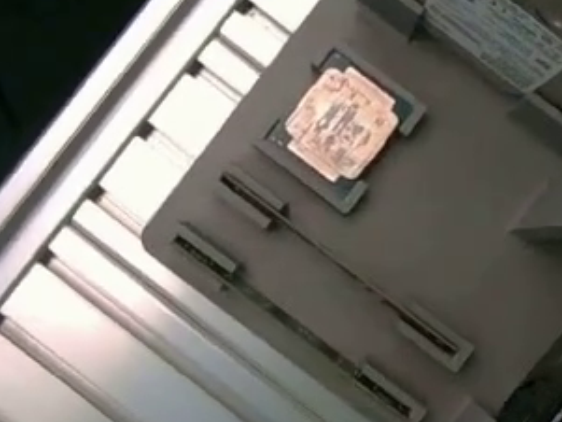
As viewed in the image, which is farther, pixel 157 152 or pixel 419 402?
pixel 157 152

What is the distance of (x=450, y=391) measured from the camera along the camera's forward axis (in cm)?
35.0

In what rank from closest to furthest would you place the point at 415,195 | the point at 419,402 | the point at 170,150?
1. the point at 419,402
2. the point at 415,195
3. the point at 170,150

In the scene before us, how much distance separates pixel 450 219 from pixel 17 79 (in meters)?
1.02

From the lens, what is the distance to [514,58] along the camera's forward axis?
0.31m

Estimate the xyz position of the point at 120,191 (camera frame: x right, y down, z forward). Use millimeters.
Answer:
(-79, -10, 377)

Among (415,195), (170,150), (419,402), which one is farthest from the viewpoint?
(170,150)

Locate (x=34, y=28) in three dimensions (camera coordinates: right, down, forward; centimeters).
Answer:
(-39.0, -29.0, 122.0)

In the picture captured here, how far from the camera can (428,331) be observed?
13.37 inches

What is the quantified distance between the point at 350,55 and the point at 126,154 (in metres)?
0.12

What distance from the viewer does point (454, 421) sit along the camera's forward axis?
348 mm

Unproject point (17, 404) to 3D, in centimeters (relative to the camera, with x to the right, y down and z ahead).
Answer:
(-13.0, 9.6, 37.6)

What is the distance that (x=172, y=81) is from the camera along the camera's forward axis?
37.8 cm

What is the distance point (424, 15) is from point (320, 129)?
0.07 metres

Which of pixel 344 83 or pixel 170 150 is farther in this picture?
pixel 170 150

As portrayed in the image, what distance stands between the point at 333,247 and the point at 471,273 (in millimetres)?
69

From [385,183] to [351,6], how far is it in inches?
3.54

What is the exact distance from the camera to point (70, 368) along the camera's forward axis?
37.5cm

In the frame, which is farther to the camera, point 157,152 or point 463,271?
point 157,152

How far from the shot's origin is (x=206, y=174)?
1.205ft

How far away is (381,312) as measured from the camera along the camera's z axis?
1.168 feet

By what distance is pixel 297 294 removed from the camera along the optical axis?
360mm

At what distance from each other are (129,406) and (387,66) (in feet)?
0.69
